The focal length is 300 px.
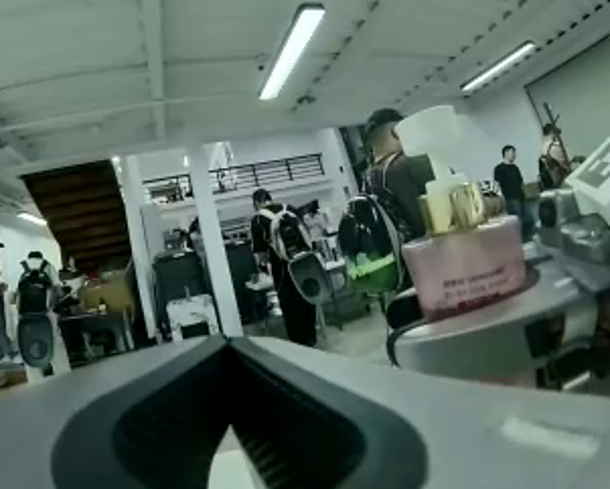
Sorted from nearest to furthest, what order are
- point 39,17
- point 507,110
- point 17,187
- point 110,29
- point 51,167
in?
point 39,17 → point 110,29 → point 51,167 → point 17,187 → point 507,110

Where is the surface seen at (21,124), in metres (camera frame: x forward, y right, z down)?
(1.696, -2.315, -0.925)

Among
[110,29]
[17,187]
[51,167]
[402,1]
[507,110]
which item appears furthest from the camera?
[507,110]

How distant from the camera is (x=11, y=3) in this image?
0.839 metres

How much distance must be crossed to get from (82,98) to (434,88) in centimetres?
443.3

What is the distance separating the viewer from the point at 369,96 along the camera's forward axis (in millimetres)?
3933

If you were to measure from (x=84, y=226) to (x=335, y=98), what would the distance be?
3971mm

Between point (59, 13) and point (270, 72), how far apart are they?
1.585m

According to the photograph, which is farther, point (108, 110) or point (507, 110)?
point (507, 110)

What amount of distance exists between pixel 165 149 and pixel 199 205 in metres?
0.803

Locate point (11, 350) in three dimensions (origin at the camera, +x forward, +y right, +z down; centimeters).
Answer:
(250.5, -323.5, 142.3)

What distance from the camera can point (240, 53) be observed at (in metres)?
2.210

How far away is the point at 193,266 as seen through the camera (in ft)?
10.775

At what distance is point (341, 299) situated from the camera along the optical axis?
12.543 feet

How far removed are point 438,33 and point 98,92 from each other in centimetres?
342.4

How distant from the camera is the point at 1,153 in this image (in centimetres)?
219.4

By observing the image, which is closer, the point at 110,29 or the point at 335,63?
the point at 110,29

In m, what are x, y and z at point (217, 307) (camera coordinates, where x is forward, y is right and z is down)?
(3.159, -0.891, 0.683)

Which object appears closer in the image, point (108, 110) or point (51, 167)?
point (108, 110)

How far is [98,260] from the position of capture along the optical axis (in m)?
4.020

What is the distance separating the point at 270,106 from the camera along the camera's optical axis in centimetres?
342.6

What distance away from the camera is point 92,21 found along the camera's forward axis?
1.274 m

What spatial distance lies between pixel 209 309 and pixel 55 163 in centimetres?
235.3
